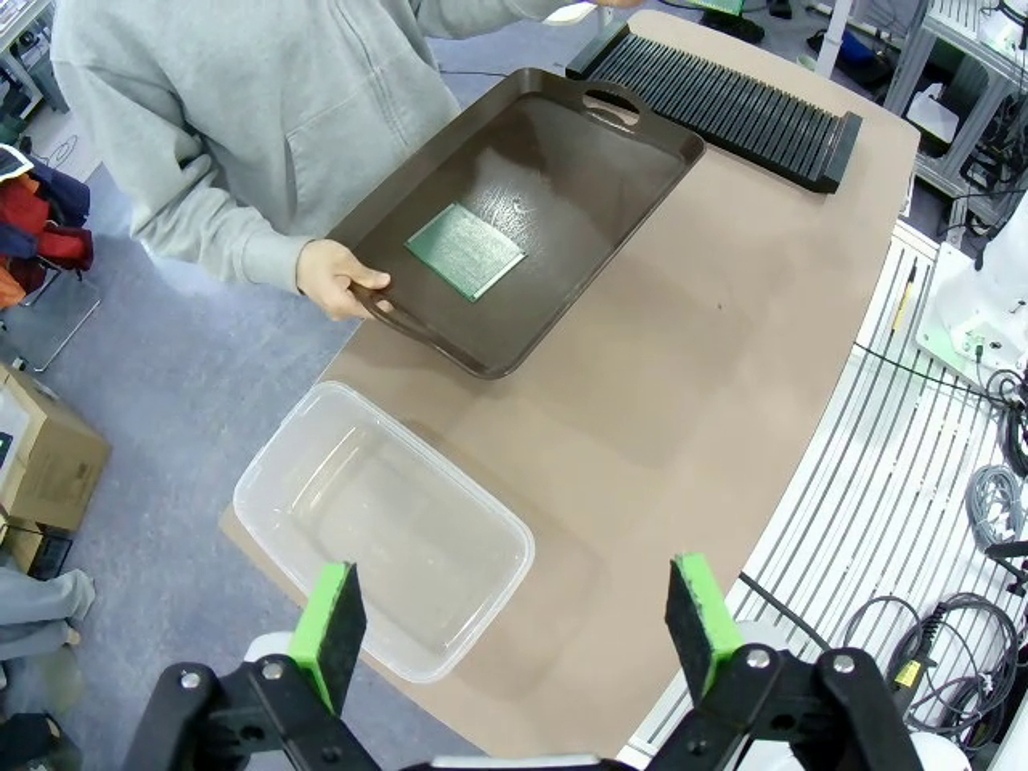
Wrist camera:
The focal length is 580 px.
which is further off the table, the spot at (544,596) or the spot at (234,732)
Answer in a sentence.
The spot at (234,732) is higher.
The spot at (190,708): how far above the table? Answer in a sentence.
It's 60.0 cm up.
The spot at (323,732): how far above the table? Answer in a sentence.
It's 59.2 cm up.
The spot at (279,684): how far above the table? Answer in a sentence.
It's 58.7 cm up.
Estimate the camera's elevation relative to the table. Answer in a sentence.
The camera is at 68.5 cm.
